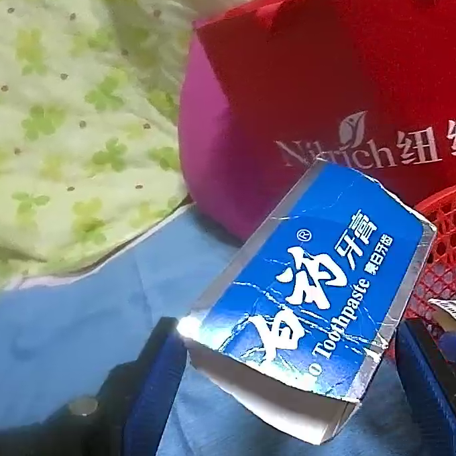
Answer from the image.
estimated depth of the blue toothpaste box near (x=296, y=323) (centimetres): 11.0
the blue toothpaste box near (x=296, y=323)_width (centimetres): 5.2
viewer distance to the red paper bag near (x=416, y=69) (centimetres): 29.0
the green flowered quilt near (x=17, y=102) range from camera (centimetres): 89.3
